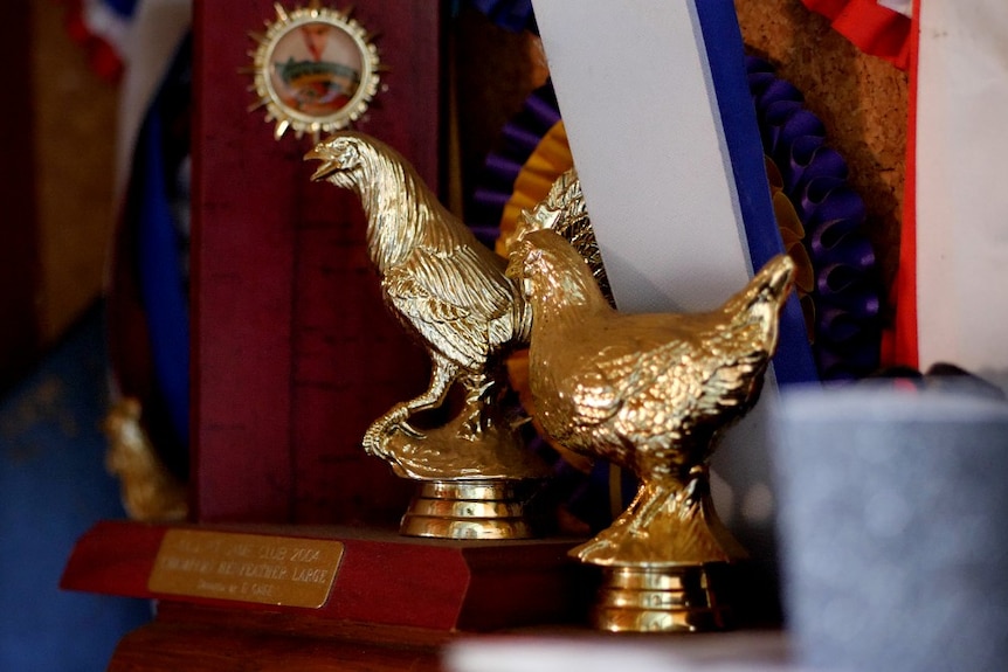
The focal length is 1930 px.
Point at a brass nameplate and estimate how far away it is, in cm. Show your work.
Pixel: (246, 567)
Edge pixels: (154, 562), (337, 569)
Span in pixels = sqrt((337 - 154)^2 + (569 - 562)^2) = 183 px
Actual span: about 6.1 cm
Distance = focal length * actual span / span in pixels = 1930 * 6.1 / 183 = 64.3 cm
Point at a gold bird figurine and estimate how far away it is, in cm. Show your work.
Pixel: (436, 316)
Edge pixels: (378, 140), (488, 477)
Span in pixels = sqrt((488 - 378)^2 + (477 - 140)^2) = 354 px
Actual span: about 11.9 cm
Distance = focal length * actual span / span in pixels = 1930 * 11.9 / 354 = 64.9 cm
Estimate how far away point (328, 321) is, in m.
0.736
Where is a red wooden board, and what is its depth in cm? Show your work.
Pixel: (370, 577)
Edge pixels: (70, 559), (589, 591)
Span in pixels = sqrt((589 - 70)^2 + (591 - 559)^2) = 520 px
Actual span: about 16.4 cm
Distance = focal length * actual span / span in pixels = 1930 * 16.4 / 520 = 60.9 cm
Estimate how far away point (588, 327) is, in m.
0.589
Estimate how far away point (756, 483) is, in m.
0.618
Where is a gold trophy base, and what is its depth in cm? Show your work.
Pixel: (469, 510)
Edge pixels: (406, 512), (525, 508)
Span in pixels = sqrt((525 - 406)^2 + (512 - 508)^2) = 119 px
Actual span: about 3.9 cm
Distance = focal length * actual span / span in pixels = 1930 * 3.9 / 119 = 63.3 cm
